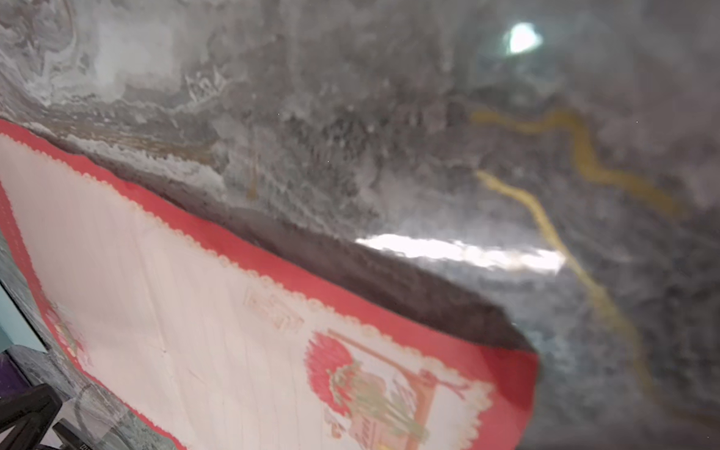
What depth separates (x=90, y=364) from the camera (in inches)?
9.24

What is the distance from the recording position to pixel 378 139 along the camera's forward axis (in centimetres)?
7.4

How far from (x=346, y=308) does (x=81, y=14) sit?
0.304 feet

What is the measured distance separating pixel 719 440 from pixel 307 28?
0.088 m

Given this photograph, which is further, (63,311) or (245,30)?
(63,311)

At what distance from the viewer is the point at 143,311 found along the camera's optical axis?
0.154m

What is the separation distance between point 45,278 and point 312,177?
204mm

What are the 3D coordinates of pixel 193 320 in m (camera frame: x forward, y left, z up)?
(0.137, 0.060, -0.032)

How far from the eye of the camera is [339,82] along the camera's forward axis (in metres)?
0.072

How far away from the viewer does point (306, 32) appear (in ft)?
0.232

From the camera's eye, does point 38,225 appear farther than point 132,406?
No

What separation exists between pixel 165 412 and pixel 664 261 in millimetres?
219

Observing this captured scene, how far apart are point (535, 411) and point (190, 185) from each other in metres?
0.092

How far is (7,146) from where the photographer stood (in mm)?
146

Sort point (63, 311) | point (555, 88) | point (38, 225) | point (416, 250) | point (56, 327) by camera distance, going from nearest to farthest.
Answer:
1. point (555, 88)
2. point (416, 250)
3. point (38, 225)
4. point (63, 311)
5. point (56, 327)

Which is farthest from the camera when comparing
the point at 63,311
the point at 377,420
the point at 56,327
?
the point at 56,327

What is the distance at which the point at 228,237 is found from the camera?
0.348 feet

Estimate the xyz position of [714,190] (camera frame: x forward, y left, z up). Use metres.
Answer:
(0.058, -0.041, 0.003)

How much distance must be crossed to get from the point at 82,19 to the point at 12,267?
0.730ft

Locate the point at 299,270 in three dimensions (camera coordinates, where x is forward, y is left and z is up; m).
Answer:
(0.099, 0.015, -0.010)

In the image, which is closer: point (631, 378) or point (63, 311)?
point (631, 378)

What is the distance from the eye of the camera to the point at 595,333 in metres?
0.073

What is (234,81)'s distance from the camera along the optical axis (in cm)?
8.2
